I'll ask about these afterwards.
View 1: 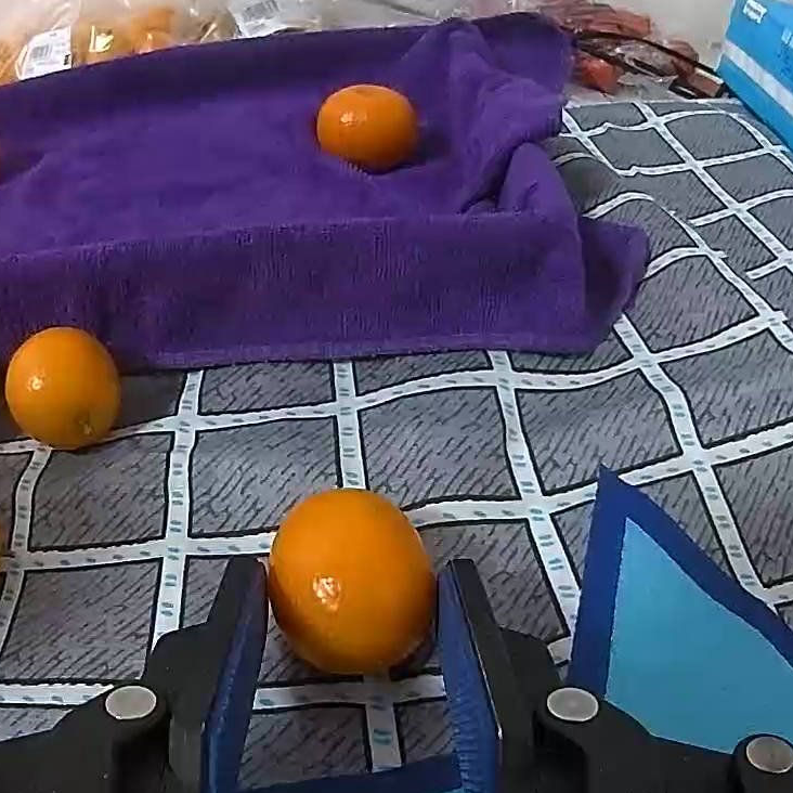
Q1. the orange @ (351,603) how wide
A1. About 28 millimeters

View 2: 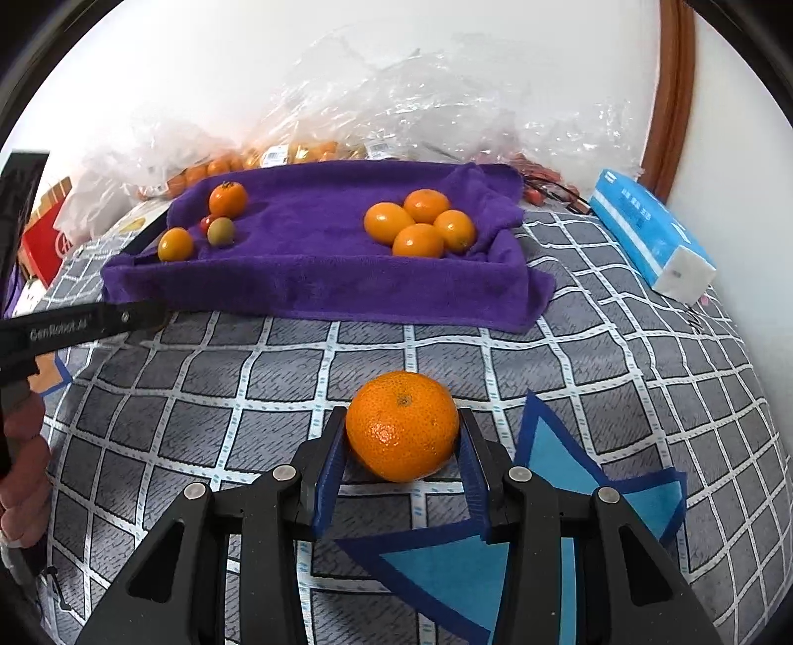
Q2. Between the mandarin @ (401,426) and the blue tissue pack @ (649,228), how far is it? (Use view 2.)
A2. About 277 millimeters

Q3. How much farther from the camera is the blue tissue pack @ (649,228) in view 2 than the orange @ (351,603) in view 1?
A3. 96 millimeters

